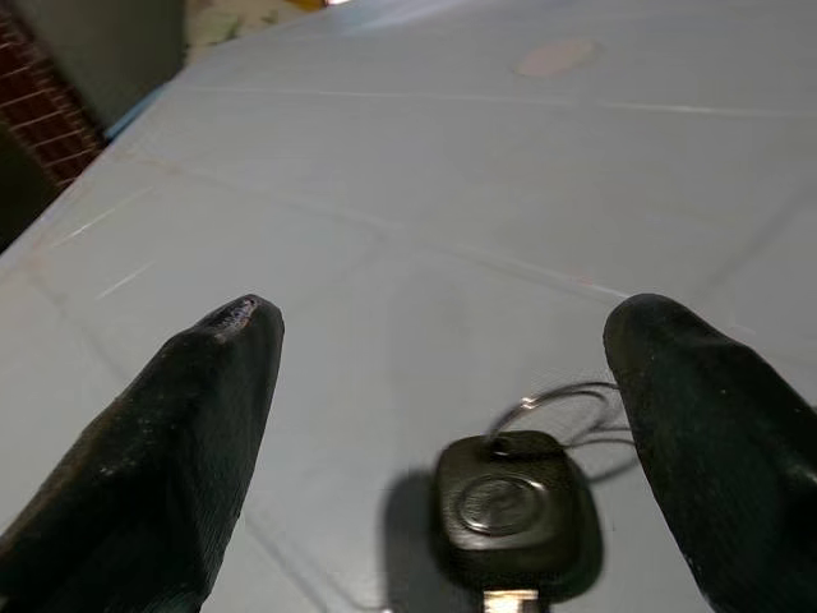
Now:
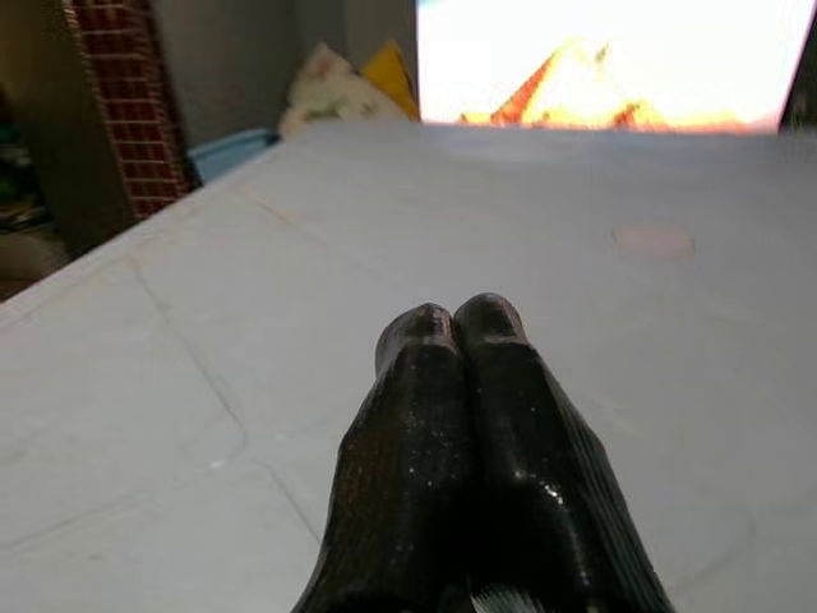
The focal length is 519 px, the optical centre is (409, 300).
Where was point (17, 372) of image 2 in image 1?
out of view
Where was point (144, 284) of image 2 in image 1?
[38, 283]
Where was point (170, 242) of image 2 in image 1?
[62, 231]
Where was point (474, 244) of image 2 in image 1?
[365, 127]
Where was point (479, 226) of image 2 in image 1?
[370, 106]
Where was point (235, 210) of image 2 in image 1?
[125, 175]
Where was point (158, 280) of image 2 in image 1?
[52, 275]
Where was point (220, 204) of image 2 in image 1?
[110, 175]
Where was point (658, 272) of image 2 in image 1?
[559, 91]
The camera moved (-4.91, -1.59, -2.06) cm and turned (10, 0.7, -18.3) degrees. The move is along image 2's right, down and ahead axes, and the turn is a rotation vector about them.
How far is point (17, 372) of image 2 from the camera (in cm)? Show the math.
Match in image 1: out of view, so can't triangulate
Depth by eye: about 24.5 cm
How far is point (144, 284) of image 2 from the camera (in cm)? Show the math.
Match in image 1: (38, 283)
Lens distortion: small
Without the rotation = (38, 283) rotated by (-10, -0.7, 18.3) degrees = (42, 255)
Disparity in x = 42 - 144 = -102 px
Pixels from centre = 42 - 409 = -367 px
Depth = (focal length * move right - pixels from centre * move ahead) / disparity = (519 * (-4.91) - (-367) * (-2.06)) / (-102) = (-2548.29 - 756.02) / (-102) = -3304.31 / (-102) = 32.4 cm
